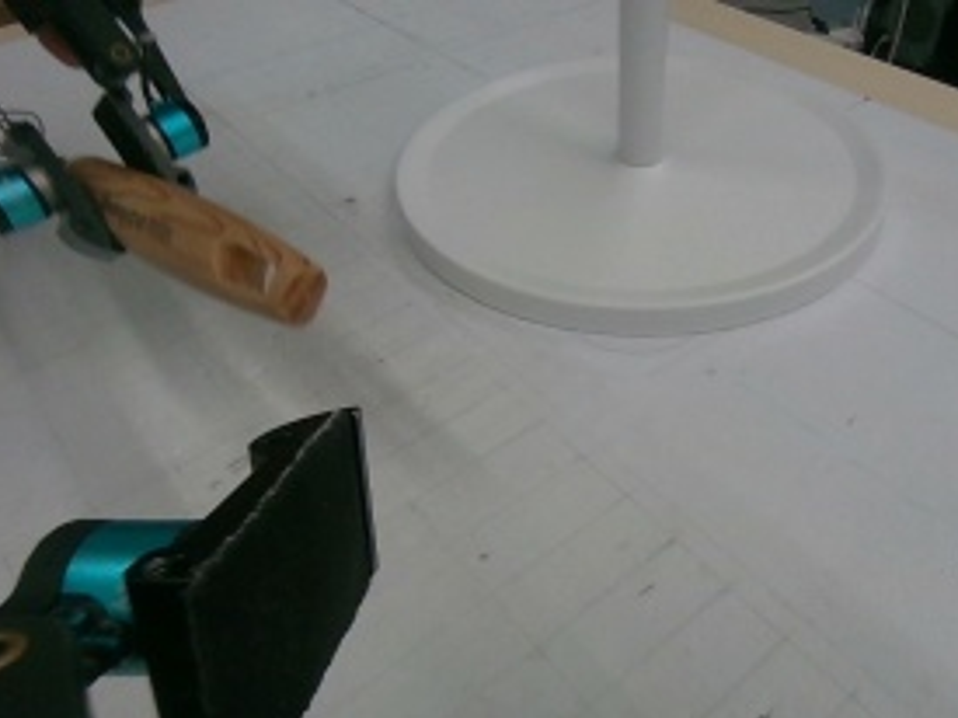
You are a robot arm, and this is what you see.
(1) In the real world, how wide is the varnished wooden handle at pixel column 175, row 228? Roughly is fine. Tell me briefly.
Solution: Around 0.02 meters, I'd say.
